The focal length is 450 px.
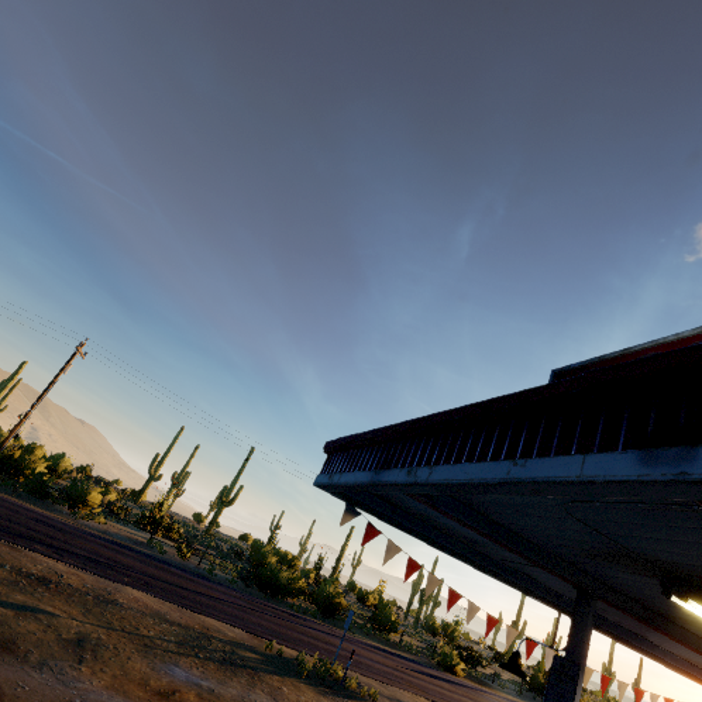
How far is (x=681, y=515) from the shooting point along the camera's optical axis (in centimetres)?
326

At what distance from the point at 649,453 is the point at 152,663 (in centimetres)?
989

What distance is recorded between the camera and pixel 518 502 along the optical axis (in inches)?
185

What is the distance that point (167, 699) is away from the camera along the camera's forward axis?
293 inches

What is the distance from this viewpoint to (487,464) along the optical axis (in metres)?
3.72

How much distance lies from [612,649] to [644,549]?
192ft

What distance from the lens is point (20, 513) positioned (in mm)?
17211

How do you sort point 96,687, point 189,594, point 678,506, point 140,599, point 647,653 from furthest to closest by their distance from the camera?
point 189,594 > point 140,599 > point 647,653 > point 96,687 > point 678,506

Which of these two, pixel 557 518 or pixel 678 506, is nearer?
pixel 678 506

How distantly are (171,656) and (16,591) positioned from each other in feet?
11.1

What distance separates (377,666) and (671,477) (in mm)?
19077

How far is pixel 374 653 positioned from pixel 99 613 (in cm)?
1477

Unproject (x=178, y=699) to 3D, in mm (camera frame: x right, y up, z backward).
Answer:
(-2923, -6022, -7590)

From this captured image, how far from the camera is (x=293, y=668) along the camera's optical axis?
12157mm

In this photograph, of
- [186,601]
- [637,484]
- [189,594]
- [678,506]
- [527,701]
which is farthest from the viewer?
[527,701]

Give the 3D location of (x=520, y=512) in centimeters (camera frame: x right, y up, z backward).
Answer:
(196, -188, -497)

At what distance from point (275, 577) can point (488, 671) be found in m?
25.0

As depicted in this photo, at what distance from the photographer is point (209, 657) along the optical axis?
1021 cm

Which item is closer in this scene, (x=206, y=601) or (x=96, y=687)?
(x=96, y=687)

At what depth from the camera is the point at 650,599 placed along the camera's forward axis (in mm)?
5966

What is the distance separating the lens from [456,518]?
18.6ft

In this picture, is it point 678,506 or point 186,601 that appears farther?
point 186,601

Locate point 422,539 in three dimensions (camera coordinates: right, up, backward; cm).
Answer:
(130, -343, -786)
